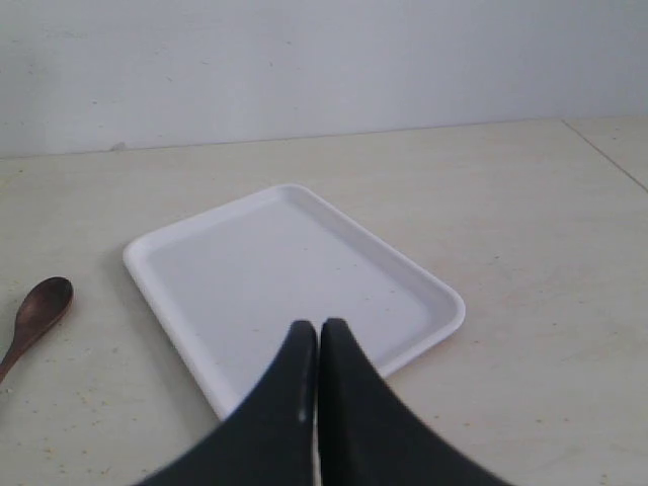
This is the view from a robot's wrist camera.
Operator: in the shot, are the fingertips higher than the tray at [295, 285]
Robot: No.
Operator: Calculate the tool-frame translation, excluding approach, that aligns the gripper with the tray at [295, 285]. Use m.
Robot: Aligning the claw with the tray at [295, 285] in the end effector's frame takes 0.018 metres to the left and 0.123 metres down.
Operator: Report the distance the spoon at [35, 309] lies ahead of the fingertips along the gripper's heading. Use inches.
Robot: It's 9.6 inches.
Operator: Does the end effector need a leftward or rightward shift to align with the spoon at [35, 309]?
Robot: Looks like left.
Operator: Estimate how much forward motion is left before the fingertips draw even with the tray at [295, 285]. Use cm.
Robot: Approx. 27.0 centimetres.
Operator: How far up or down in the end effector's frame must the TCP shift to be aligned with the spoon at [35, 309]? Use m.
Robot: The up/down offset of the spoon at [35, 309] from the tool axis, in gripper coordinates, is 0.129 metres down.
